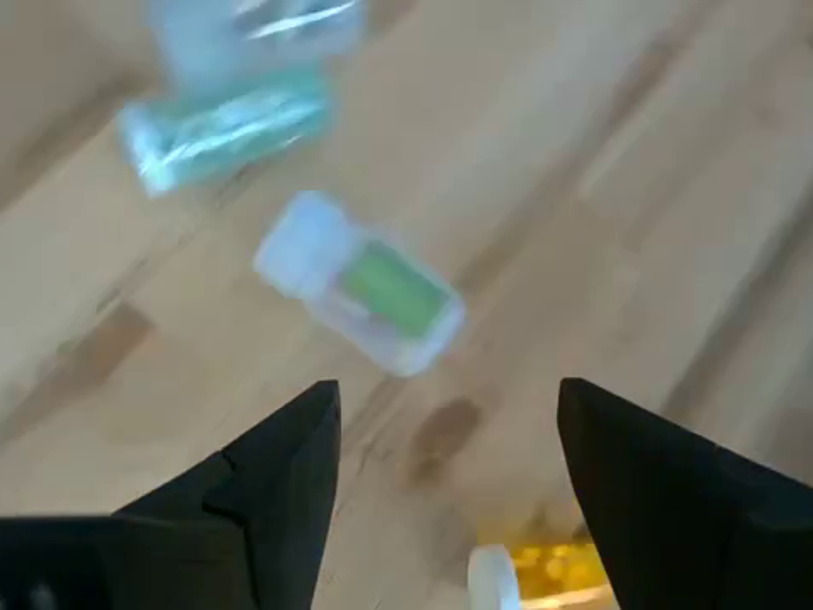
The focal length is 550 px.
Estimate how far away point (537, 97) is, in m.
0.22
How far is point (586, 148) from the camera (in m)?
0.23
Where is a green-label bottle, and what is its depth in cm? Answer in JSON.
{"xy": [360, 305], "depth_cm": 16.3}
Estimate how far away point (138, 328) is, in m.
0.17
